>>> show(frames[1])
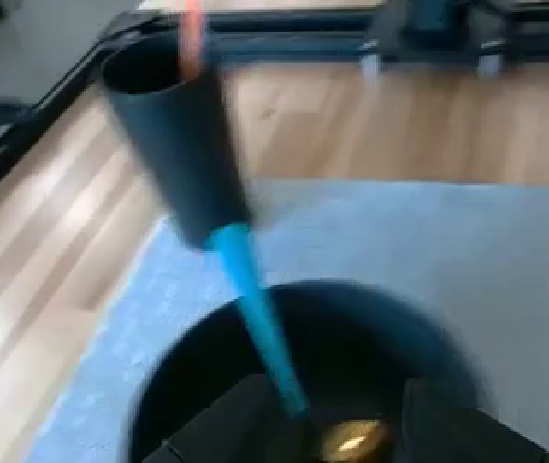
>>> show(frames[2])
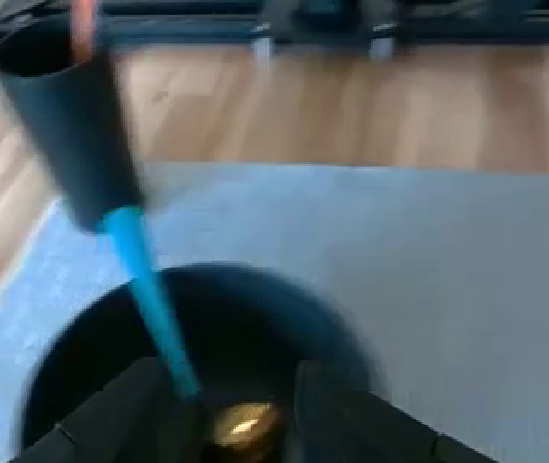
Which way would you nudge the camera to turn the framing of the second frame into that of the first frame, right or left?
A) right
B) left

B) left

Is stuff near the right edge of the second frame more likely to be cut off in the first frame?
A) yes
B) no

A) yes

